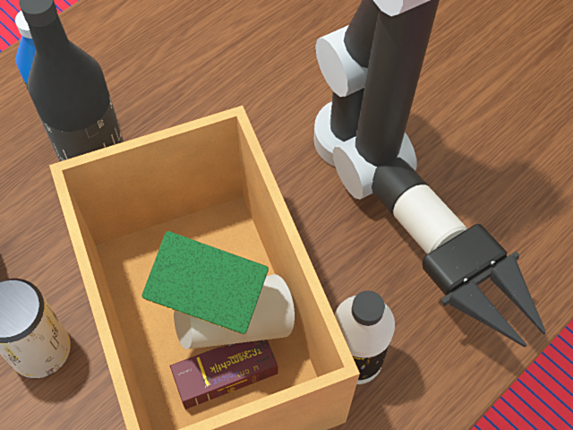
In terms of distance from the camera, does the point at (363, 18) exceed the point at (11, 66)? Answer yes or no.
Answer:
no
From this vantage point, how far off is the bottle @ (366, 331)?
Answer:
77.7 centimeters from the camera.
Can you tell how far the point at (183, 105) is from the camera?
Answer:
It's 105.1 centimeters away.
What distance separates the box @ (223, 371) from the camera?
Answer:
I'd say 85.6 centimeters.
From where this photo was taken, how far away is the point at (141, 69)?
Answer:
I'd say 107.7 centimeters.
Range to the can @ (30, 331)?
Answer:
I'd estimate 78.5 centimeters.
